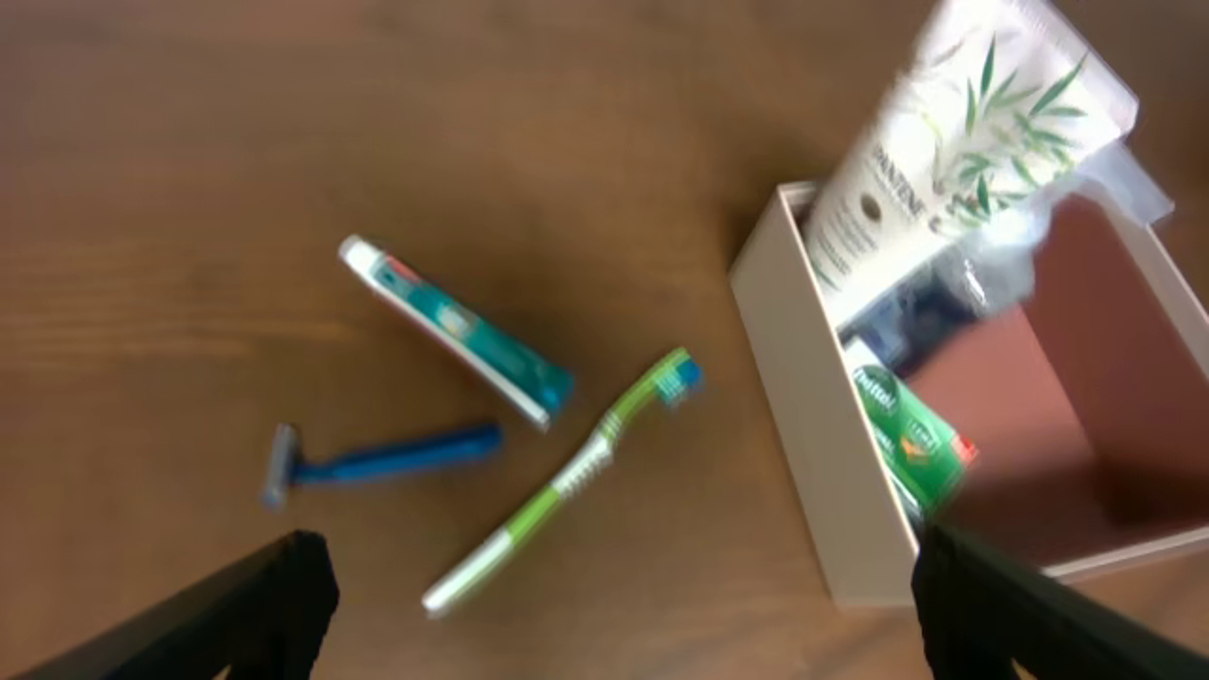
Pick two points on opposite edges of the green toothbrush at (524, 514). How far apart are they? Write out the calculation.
Actual span ≈ 18.7 cm
Opposite edges: (425, 607), (692, 359)
Span in the image = sqrt((692 - 425)^2 + (607 - 359)^2) = 364 px
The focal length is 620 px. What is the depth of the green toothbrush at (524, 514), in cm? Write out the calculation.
Depth = focal length * actual span / span in the image = 620 * 18.7 / 364 = 31.9 cm
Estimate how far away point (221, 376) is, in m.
0.326
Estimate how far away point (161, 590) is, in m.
0.285
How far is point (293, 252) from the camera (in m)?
0.359
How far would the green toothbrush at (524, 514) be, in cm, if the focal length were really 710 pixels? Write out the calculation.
Depth = focal length * actual span / span in the image = 710 * 18.7 / 364 = 36.5 cm
